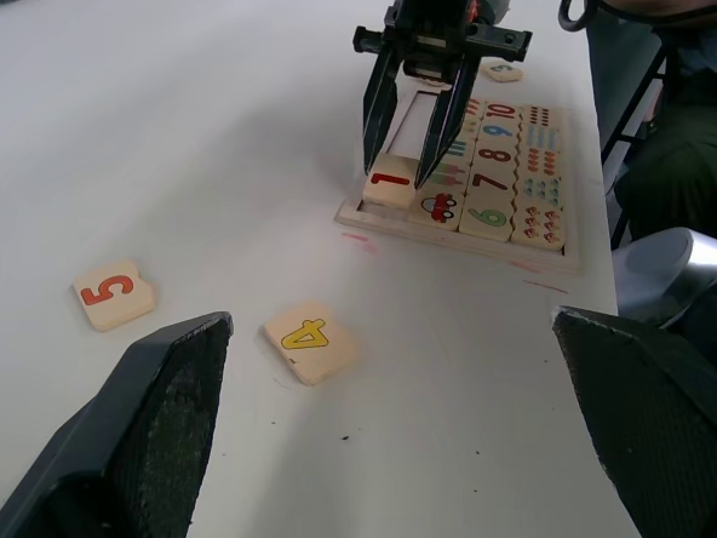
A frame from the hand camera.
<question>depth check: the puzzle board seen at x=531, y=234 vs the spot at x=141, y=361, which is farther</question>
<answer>the puzzle board seen at x=531, y=234</answer>
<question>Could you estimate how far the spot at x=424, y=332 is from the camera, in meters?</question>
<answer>0.218 m</answer>
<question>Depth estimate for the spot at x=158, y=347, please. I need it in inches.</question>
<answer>2.9 in</answer>
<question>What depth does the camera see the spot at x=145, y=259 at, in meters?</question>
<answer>0.243 m</answer>
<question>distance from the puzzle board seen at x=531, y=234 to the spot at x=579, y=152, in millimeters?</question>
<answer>123 mm</answer>
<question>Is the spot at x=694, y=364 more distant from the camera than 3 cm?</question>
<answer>yep</answer>
